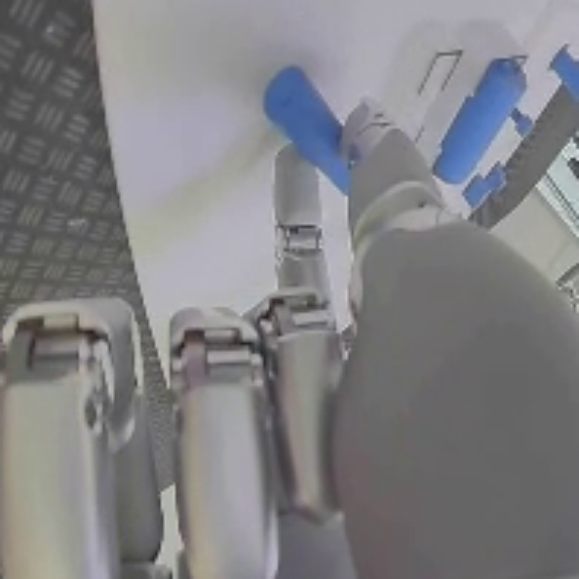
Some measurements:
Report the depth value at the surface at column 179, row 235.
About 14.9cm.
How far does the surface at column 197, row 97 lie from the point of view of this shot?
About 10.8cm.
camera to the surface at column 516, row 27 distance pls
About 16.7cm.
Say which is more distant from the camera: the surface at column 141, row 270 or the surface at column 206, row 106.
The surface at column 141, row 270.
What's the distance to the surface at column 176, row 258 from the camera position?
About 15.8cm.
